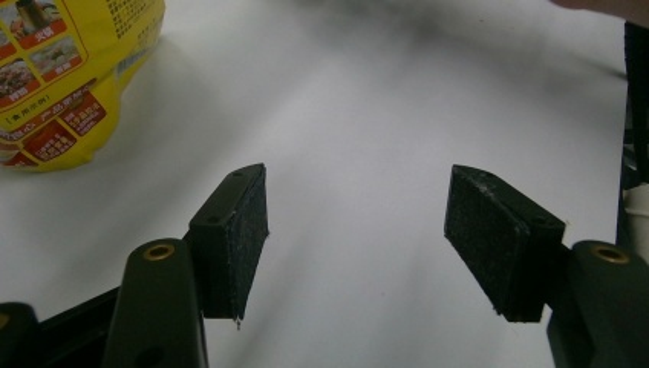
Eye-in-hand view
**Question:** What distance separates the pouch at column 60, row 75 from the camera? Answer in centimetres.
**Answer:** 12.2 centimetres

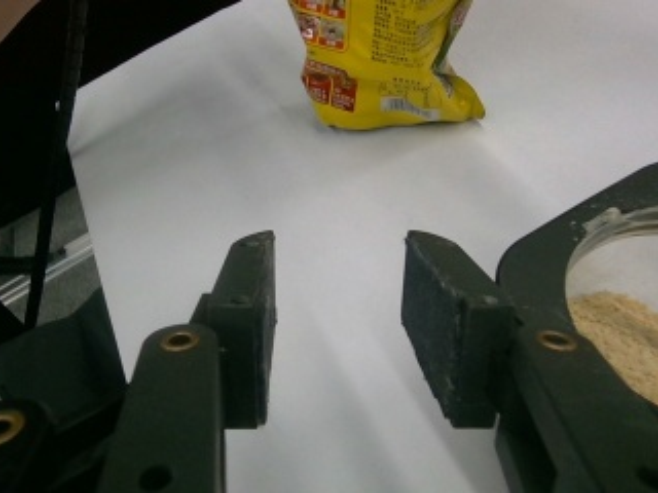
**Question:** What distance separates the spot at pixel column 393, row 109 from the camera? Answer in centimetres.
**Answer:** 24.8 centimetres

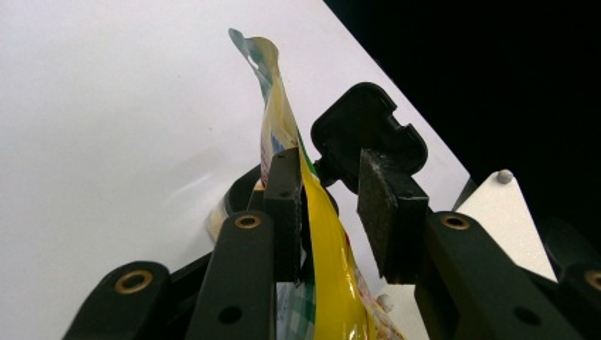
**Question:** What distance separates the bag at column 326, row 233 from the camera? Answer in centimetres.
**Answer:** 9.2 centimetres

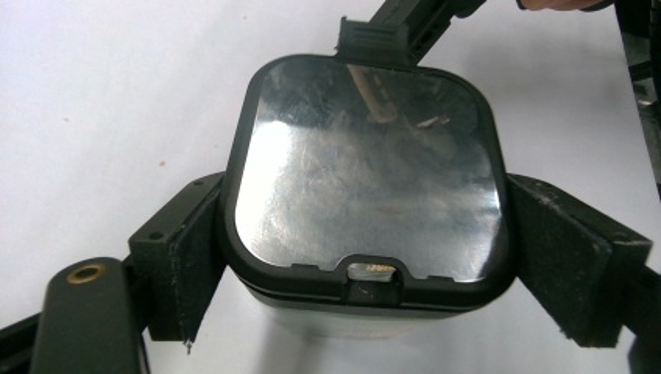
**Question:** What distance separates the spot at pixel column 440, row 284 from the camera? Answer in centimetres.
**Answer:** 7.2 centimetres

